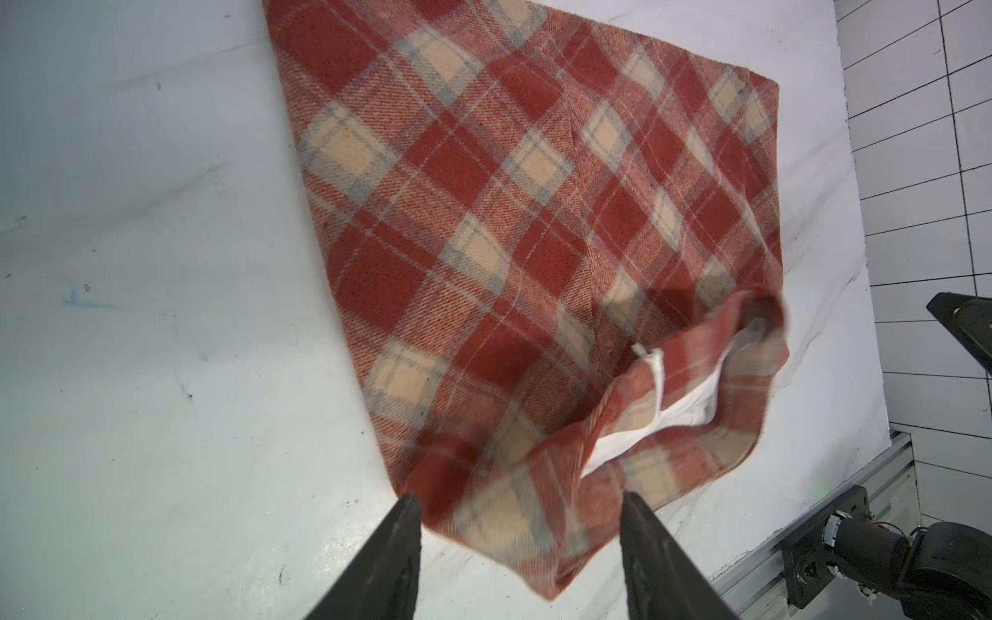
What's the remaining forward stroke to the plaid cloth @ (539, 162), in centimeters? 22.2
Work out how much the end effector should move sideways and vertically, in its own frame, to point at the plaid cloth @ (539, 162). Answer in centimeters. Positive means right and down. (2.4, -6.2)
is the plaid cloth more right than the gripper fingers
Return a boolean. True
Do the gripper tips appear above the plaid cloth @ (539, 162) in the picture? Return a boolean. False
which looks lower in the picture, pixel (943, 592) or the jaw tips Pixel (943, 592)
